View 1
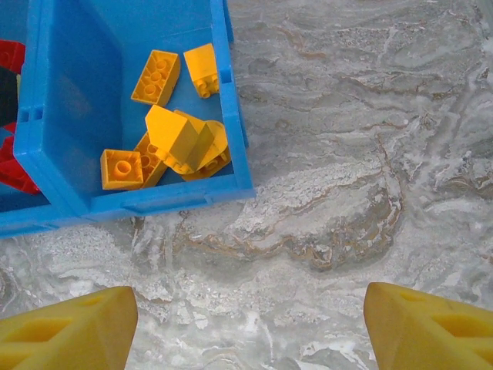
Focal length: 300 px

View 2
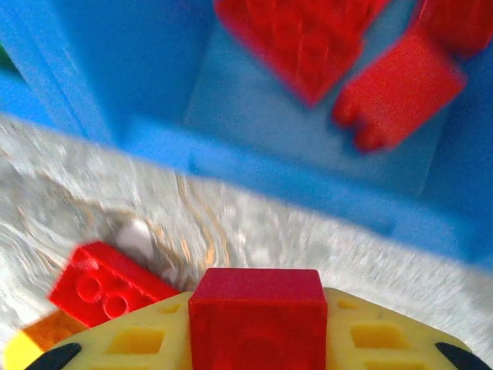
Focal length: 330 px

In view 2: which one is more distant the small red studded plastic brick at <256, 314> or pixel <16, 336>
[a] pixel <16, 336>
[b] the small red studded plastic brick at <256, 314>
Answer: [a]
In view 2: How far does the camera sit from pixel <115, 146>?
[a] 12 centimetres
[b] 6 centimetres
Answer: [a]
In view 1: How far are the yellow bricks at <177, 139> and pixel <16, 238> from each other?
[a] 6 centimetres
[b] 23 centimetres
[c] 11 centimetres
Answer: [b]
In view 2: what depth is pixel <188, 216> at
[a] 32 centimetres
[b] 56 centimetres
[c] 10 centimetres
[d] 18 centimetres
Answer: [d]
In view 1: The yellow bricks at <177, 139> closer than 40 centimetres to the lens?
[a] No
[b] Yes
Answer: [b]
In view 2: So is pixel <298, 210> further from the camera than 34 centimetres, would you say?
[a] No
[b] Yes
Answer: [a]
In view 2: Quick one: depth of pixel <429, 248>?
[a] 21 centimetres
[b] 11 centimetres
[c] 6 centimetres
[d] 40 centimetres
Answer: [b]
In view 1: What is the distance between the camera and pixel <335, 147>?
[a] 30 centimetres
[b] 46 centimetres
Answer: [a]
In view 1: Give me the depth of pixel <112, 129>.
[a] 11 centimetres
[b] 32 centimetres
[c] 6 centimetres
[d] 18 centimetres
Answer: [b]
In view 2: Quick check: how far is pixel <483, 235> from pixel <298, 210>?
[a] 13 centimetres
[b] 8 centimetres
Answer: [b]
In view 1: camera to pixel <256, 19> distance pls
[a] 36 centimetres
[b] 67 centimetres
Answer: [a]
